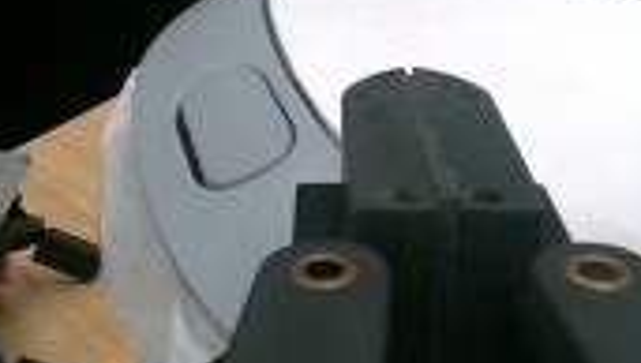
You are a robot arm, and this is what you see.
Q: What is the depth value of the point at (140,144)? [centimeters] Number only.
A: 18.1
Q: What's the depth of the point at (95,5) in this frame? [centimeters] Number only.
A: 133.5
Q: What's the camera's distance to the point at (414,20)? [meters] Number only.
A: 0.185
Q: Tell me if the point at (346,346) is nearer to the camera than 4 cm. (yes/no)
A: no
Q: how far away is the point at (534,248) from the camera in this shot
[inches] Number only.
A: 3.2
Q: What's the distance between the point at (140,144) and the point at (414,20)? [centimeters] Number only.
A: 6.8
